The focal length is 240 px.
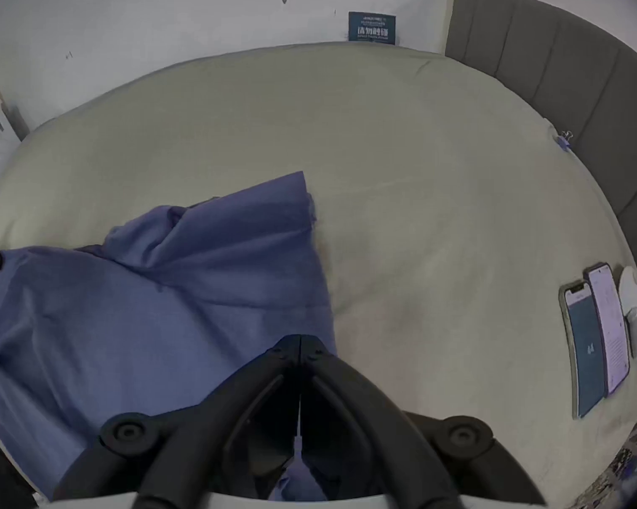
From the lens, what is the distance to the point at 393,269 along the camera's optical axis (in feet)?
0.594

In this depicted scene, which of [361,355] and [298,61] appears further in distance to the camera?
[298,61]

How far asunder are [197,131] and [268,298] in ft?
0.911

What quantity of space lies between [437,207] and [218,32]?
91.6 cm

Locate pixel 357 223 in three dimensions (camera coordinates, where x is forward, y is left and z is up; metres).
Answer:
(0.202, -0.034, 0.026)

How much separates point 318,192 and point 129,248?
0.189 m

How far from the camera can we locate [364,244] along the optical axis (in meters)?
0.191

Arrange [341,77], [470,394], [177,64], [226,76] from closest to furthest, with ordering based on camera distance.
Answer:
1. [470,394]
2. [341,77]
3. [226,76]
4. [177,64]

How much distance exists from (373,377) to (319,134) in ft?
0.853

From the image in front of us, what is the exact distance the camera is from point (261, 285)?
16.8cm

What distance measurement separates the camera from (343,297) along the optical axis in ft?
0.562

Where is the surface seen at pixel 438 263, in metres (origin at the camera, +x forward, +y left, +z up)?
(0.183, -0.099, -0.009)

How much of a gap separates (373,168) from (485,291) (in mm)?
161

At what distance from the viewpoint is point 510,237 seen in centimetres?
19.2

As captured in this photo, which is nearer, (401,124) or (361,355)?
(361,355)

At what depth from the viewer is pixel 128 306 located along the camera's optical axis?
6.07 inches

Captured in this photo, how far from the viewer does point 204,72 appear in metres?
0.462

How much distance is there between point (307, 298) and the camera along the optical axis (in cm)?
16.9

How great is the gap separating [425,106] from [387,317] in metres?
0.336

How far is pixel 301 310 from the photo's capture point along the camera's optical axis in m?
0.164

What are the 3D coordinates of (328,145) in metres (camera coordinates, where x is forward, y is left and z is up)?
(0.255, -0.013, 0.124)

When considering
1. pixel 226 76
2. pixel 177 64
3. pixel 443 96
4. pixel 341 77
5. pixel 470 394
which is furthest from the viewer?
pixel 177 64

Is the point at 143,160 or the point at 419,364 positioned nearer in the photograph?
the point at 419,364
